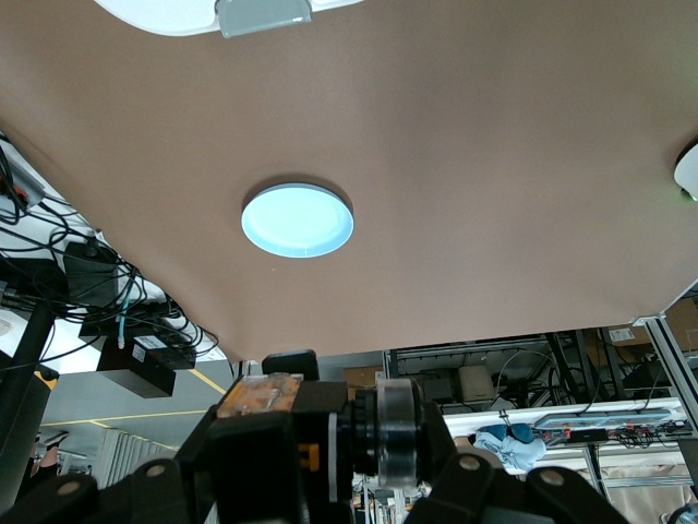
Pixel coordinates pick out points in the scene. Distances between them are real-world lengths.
the spot at (35, 307)–the spot at (176, 137) distance = 536 mm.
the spot at (492, 336) to the spot at (652, 412) dist = 1501 mm.
nearer the camera, the spot at (35, 307) or the spot at (97, 163) = The spot at (97, 163).
distance to the spot at (652, 412) minus distance to the spot at (492, 336) = 878 mm.
closer to viewer the spot at (93, 178) vs the spot at (421, 430) = The spot at (421, 430).
the spot at (176, 137) z-depth = 573 mm.
